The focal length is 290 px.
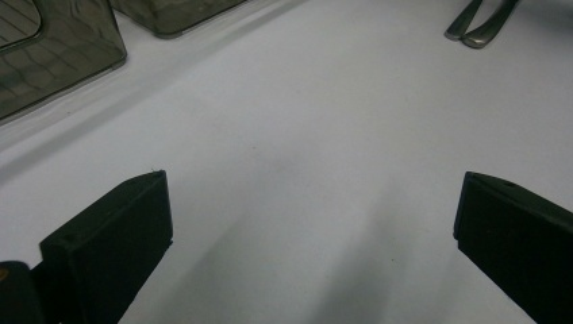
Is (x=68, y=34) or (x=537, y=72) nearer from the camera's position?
(x=68, y=34)

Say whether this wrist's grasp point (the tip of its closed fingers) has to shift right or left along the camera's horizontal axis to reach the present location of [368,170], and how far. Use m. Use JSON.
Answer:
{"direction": "right", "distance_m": 0.032}

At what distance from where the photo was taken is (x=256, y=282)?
112 millimetres

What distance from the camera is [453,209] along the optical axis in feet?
0.467

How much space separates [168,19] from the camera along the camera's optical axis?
18.5 centimetres

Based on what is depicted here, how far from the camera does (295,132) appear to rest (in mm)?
159

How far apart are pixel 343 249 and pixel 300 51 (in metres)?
0.139

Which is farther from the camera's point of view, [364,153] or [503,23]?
[503,23]

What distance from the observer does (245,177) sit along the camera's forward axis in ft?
0.454

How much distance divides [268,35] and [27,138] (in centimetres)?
15.3

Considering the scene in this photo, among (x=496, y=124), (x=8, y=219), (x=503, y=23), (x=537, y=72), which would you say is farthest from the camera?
(x=503, y=23)

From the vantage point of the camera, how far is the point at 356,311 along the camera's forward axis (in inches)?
4.34

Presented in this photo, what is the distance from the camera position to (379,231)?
131 mm

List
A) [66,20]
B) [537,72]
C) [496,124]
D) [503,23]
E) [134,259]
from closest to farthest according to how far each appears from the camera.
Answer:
[134,259], [66,20], [496,124], [537,72], [503,23]

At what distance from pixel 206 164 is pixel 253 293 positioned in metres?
0.063

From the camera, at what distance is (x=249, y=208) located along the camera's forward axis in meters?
0.130

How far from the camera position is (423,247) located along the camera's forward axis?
129 mm

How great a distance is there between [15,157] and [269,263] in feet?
0.403

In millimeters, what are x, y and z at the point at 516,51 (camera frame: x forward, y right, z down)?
(243, 192, -92)

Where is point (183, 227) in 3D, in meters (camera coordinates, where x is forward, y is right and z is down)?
(0.121, -0.043, 0.027)

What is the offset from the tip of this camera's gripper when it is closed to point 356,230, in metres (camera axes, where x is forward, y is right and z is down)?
(0.016, 0.021, 0.023)

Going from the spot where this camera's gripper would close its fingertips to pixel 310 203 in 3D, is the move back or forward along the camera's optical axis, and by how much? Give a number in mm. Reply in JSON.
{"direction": "forward", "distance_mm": 21}

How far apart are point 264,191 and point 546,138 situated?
182 mm

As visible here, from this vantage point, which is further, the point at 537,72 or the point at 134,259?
the point at 537,72

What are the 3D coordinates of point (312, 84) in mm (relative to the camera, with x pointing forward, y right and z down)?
(184, 16, -49)

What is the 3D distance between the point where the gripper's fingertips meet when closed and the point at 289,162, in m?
0.035

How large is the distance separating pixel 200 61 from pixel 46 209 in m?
0.115
